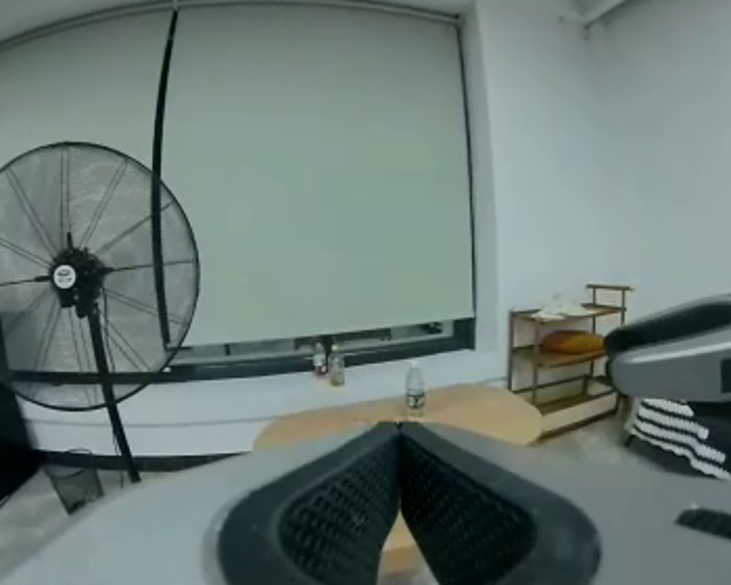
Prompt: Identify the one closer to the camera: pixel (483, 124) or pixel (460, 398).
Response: pixel (460, 398)

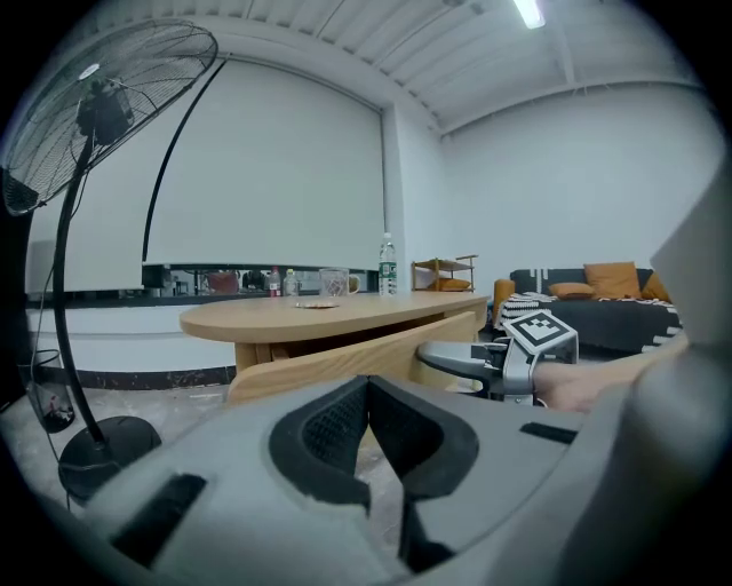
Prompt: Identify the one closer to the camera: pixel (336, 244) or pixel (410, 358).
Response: pixel (410, 358)

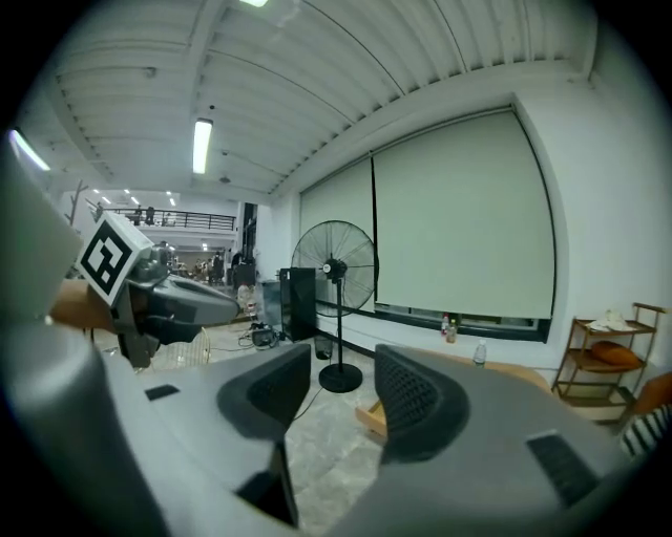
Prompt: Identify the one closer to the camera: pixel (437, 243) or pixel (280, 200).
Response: pixel (437, 243)

